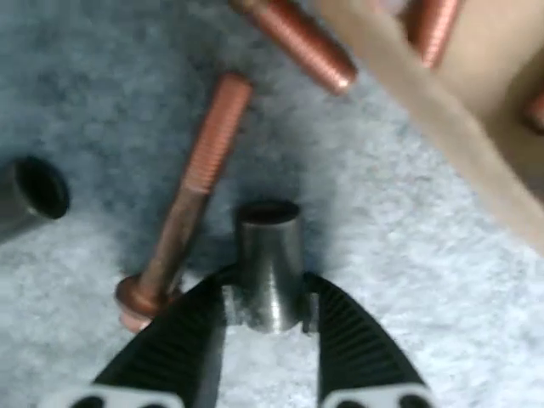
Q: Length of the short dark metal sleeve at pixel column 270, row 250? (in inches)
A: roughly 1.4 inches
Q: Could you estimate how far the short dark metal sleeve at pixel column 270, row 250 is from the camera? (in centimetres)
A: roughly 9.7 centimetres
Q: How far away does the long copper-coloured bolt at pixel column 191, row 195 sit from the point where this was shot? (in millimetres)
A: roughly 102 millimetres
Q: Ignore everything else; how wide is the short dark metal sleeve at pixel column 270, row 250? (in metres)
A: roughly 0.018 metres
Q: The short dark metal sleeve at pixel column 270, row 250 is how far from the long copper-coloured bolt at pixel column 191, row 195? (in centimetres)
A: roughly 2.6 centimetres
